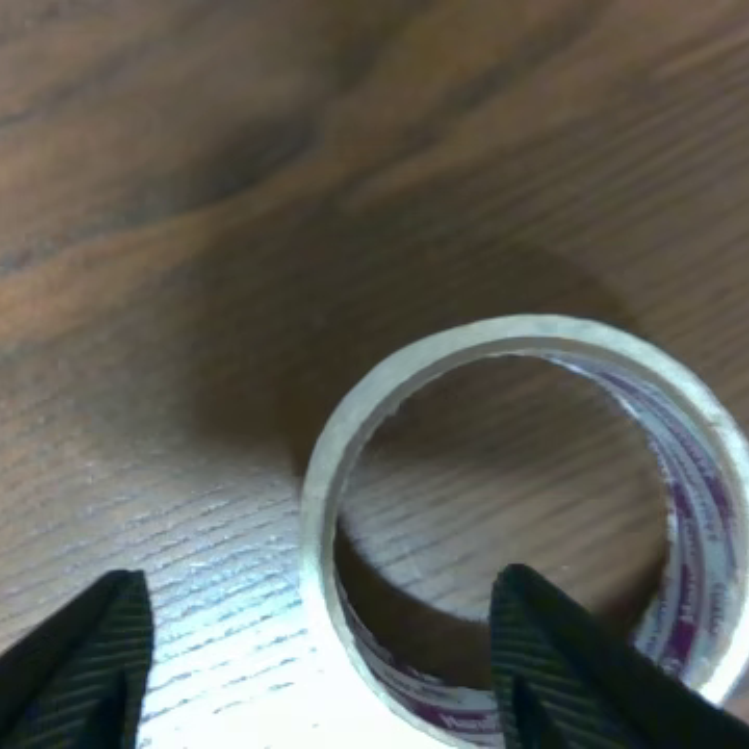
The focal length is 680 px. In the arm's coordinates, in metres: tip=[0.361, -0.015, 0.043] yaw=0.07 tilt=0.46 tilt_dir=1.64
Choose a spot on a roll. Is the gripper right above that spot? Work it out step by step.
Roll: pixel (706, 614)
Going straight down, the gripper lands at: (318, 565)
Error right in the picture: about 0.076 m
Error up in the picture: about -0.012 m
Picture right, in the arm's axes = (cos(yaw), sin(yaw)) = (cos(0.07), sin(0.07)) = (0.998, 0.070)
Picture up, in the arm's axes = (-sin(yaw), cos(yaw)) = (-0.070, 0.998)
Move = error right * picture right + error up * picture up = 0.076 * (0.998, 0.070) + (-0.012) * (-0.070, 0.998) = (0.077, -0.007) m
Target = tip + move = (0.361, -0.015) + (0.077, -0.007) = (0.438, -0.022) m
Length of the move = sqrt(0.077^2 + (-0.007)^2) = 0.077 m
Lined up (within 0.02 m)? 0.077 >= 0.02, so no
